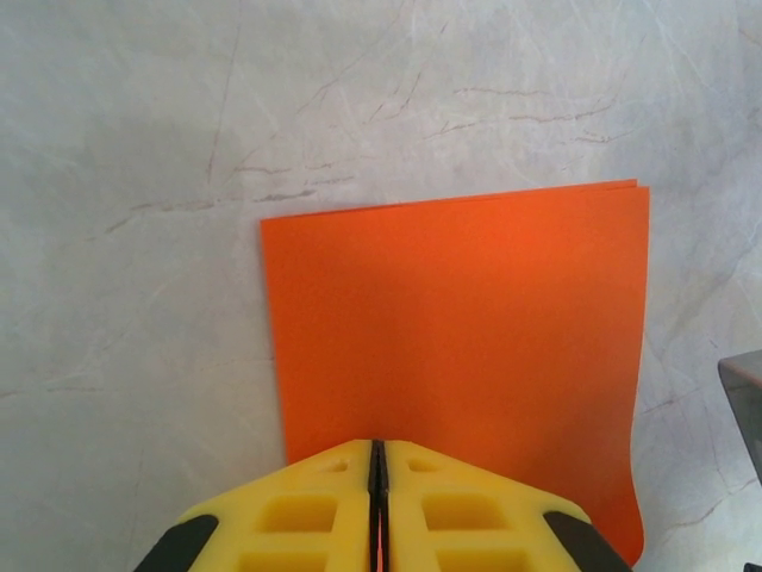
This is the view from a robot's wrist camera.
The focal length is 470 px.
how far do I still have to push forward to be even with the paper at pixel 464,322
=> 0.7 inches
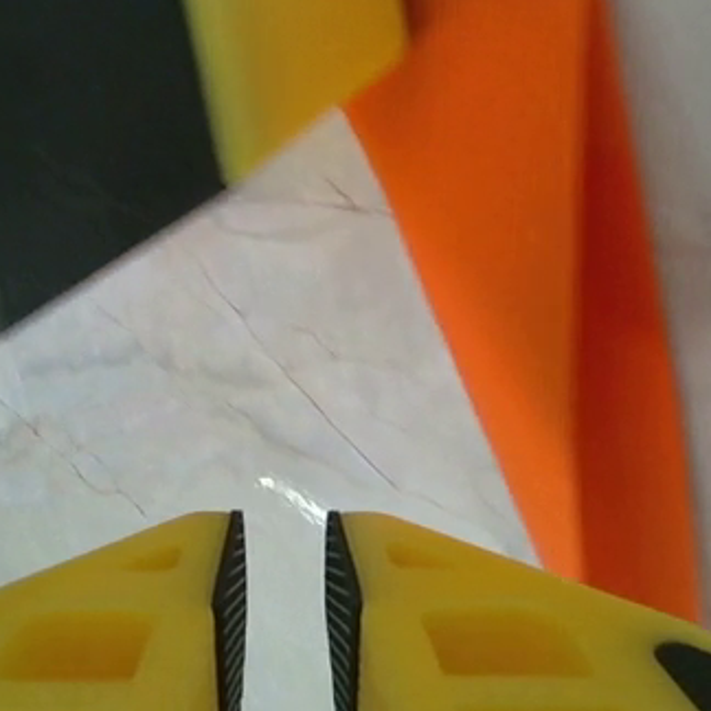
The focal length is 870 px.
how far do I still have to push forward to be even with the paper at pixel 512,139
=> 1.8 inches
